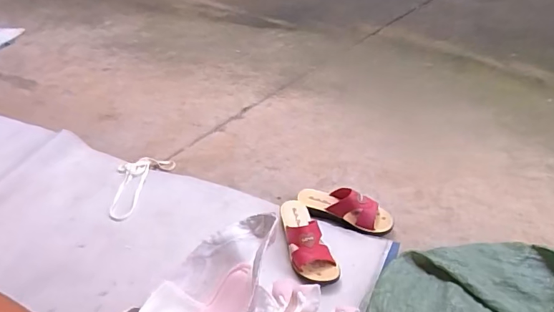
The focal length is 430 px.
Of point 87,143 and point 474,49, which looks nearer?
point 87,143

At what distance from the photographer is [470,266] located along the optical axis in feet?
2.908

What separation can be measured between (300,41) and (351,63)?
30.1 centimetres

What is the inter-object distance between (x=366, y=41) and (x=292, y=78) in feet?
1.722

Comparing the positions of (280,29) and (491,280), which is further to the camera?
(280,29)

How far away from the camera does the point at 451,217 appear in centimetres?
103.6

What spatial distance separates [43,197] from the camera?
115.6cm

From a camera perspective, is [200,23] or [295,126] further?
[200,23]

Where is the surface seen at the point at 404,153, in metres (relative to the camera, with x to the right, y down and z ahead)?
(0.375, -0.007, 1.257)

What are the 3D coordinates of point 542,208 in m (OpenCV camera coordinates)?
(0.650, 0.129, 1.050)

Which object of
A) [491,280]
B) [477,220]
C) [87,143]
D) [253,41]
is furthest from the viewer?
[253,41]

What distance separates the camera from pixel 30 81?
165.8 cm

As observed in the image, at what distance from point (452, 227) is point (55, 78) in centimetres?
152.4

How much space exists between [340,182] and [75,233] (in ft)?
2.192

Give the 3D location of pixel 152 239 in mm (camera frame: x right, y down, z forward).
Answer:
(-287, 193, 990)

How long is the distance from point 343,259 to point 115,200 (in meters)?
0.591

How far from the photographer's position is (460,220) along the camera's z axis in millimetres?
1028

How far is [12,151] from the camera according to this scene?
1.337 meters

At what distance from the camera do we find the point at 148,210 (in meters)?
1.058

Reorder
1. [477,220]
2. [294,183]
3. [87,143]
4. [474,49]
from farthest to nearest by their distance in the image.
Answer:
[474,49]
[87,143]
[294,183]
[477,220]

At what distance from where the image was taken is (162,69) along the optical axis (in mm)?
1688

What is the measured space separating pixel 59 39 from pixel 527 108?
1.991 m

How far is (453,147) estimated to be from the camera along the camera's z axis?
4.222 ft
